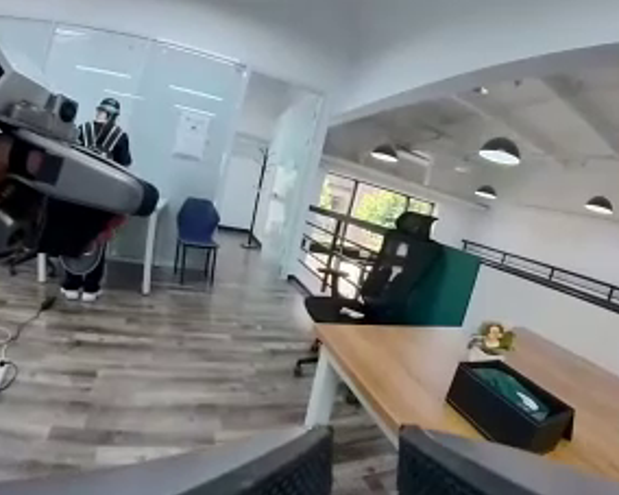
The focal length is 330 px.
Nearer to camera: the surface at (155, 310), or the surface at (234, 238)? Answer in JSON.
Answer:
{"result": "surface at (155, 310)"}
Nearer to camera: the surface at (188, 413), or the surface at (399, 243)? Answer in JSON.
Answer:
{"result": "surface at (188, 413)"}
Nearer to camera: the surface at (290, 9), or the surface at (173, 336)? Answer in JSON.
Answer:
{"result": "surface at (173, 336)"}
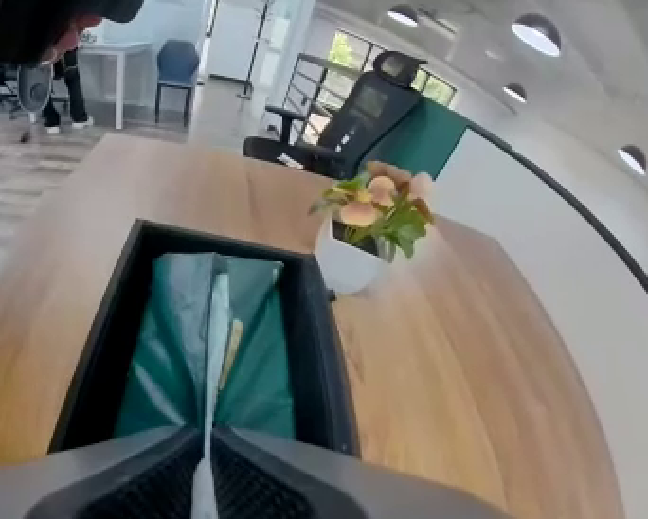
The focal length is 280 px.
Nearer to camera: the surface at (129, 211), or the surface at (0, 345)? Answer in JSON.
Answer:
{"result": "surface at (0, 345)"}
Nearer to camera: the surface at (362, 158), or the surface at (131, 108)? Answer in JSON.
Answer:
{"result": "surface at (362, 158)"}
Nearer to camera: the surface at (97, 328), or the surface at (360, 88)? Answer in JSON.
Answer:
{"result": "surface at (97, 328)"}
